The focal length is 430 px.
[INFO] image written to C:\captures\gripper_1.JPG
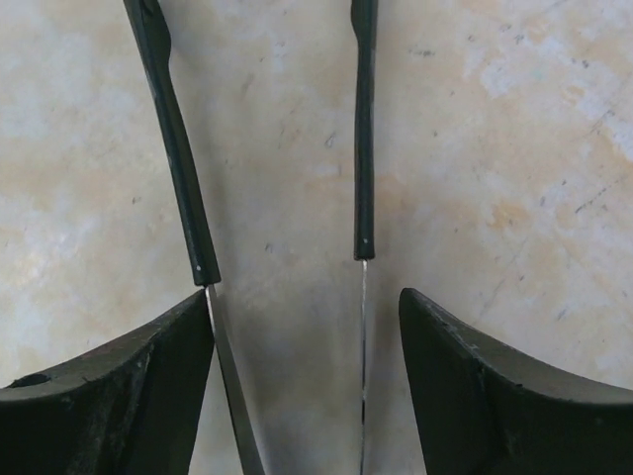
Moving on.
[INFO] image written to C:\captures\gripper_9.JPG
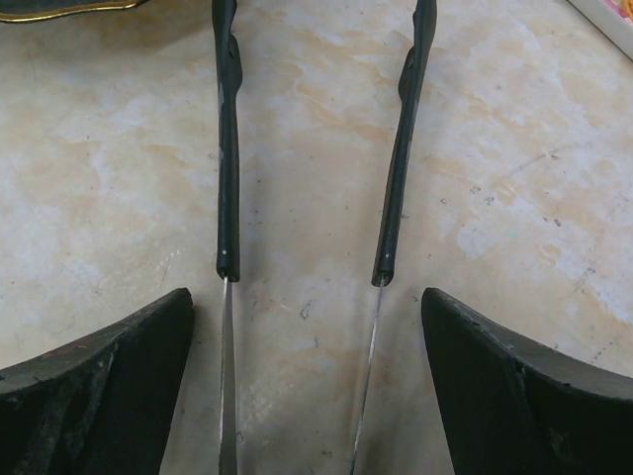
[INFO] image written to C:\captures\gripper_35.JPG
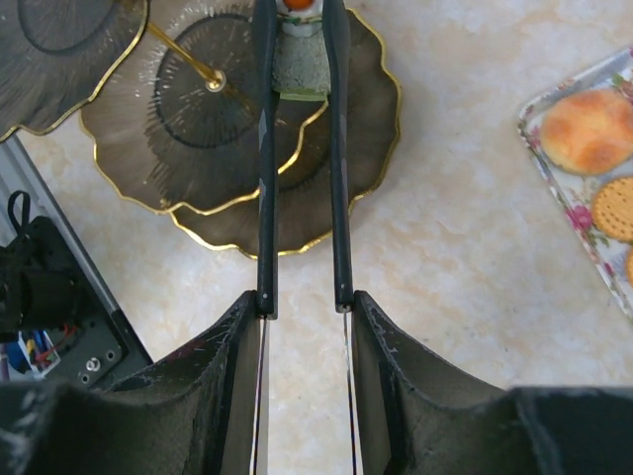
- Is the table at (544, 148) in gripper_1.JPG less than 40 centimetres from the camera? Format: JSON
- {"answer": true}
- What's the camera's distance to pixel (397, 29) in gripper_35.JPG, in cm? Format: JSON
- {"answer_cm": 40.0}
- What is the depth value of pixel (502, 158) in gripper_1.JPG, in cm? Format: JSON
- {"answer_cm": 16.3}
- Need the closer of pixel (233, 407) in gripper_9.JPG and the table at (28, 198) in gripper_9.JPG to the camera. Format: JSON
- {"answer": "pixel (233, 407) in gripper_9.JPG"}
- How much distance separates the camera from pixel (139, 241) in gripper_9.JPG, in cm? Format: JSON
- {"answer_cm": 16.2}
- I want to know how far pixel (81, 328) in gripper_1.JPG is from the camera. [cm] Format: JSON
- {"answer_cm": 15.1}
